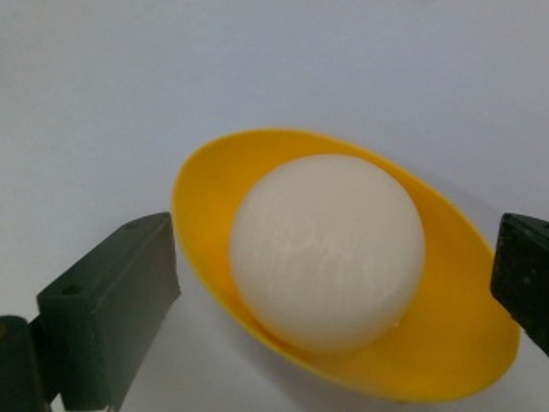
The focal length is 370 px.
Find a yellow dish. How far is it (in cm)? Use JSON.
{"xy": [443, 356], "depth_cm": 12.0}
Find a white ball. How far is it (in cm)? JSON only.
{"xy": [326, 242], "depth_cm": 11.6}
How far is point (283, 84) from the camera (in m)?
0.233
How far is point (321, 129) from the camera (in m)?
0.214
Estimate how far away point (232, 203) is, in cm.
15.9
